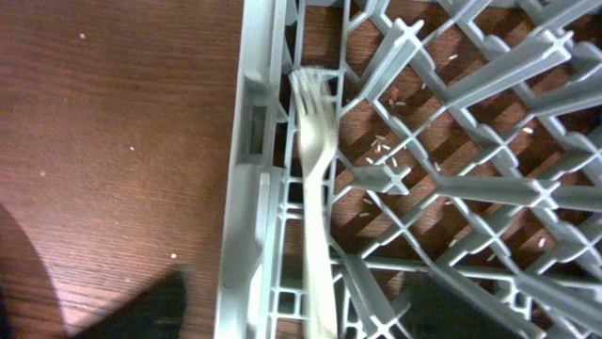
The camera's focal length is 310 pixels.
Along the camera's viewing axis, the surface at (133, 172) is 8.4in out.
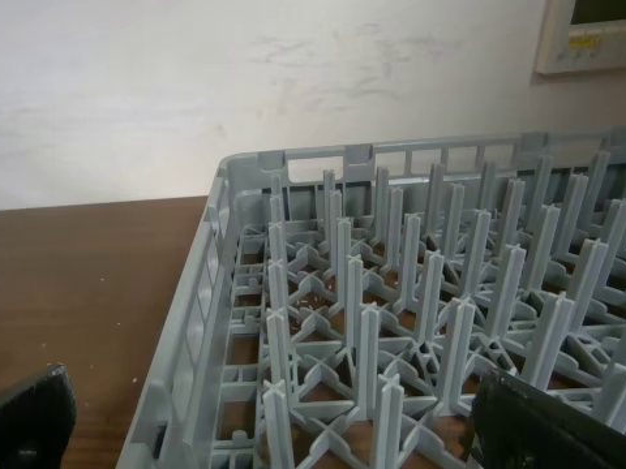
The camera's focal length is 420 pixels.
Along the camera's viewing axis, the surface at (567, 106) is 23.8in out.
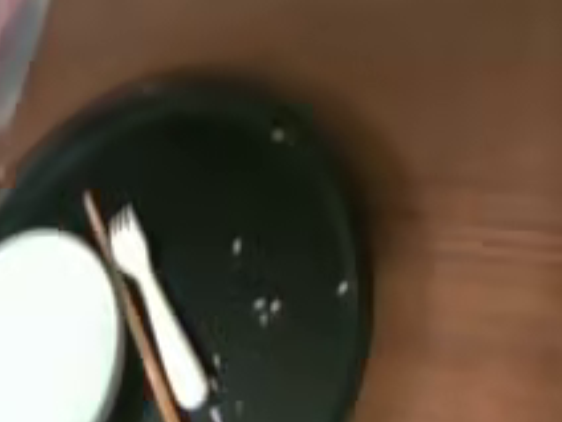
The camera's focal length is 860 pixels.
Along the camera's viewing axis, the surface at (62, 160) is 26.1in out.
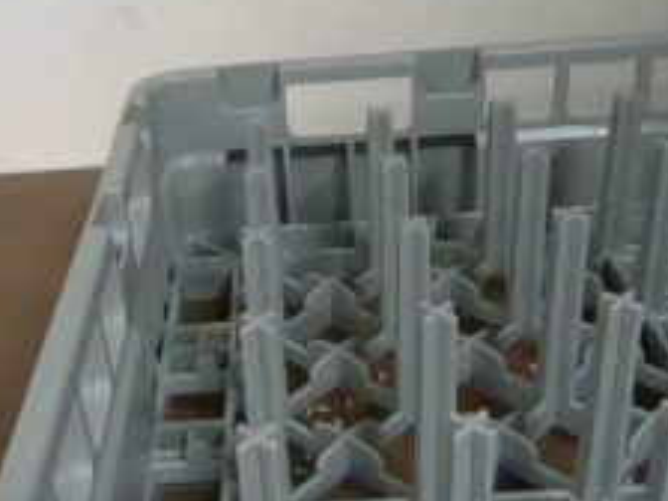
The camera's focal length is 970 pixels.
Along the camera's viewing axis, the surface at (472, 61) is 18.5in out.
